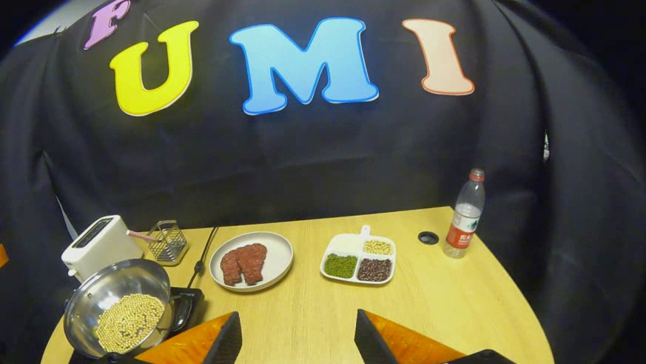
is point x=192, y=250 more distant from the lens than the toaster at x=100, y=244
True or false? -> True
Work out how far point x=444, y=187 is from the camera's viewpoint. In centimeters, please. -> Roughly 68.5 cm
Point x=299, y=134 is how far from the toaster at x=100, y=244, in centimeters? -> Roughly 62.6 cm
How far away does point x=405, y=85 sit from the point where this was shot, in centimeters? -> Roughly 58.2 cm
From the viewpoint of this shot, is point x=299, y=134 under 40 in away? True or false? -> True
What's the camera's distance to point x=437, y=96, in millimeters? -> Roughly 587 mm
